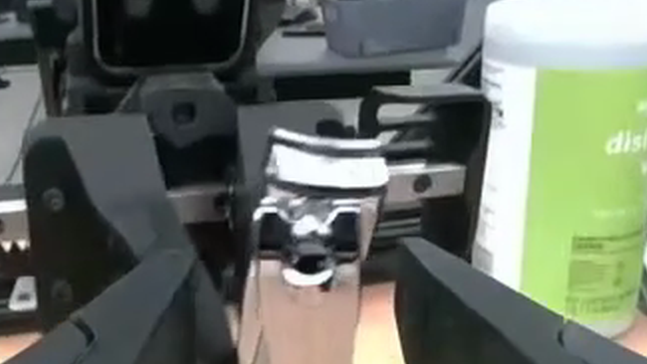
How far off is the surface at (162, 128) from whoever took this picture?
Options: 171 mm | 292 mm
171 mm
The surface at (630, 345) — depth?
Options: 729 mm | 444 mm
444 mm
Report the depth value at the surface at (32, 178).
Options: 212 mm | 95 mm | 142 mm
142 mm
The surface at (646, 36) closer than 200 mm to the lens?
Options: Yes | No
No
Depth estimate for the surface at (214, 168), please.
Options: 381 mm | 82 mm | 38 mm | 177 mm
177 mm
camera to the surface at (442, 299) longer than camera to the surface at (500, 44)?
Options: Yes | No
No
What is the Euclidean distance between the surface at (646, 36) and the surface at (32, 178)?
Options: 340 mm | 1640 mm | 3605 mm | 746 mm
340 mm
